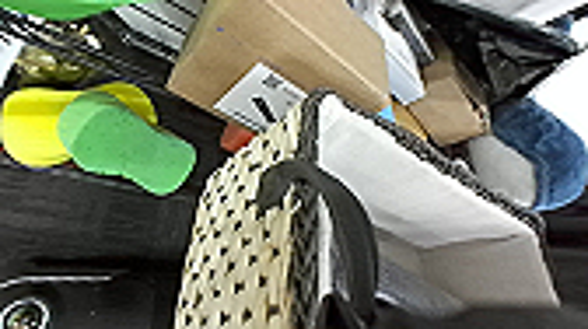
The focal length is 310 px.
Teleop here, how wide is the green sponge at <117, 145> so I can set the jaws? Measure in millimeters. Roughly 101mm.
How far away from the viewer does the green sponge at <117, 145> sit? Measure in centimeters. Close to 49.1cm.
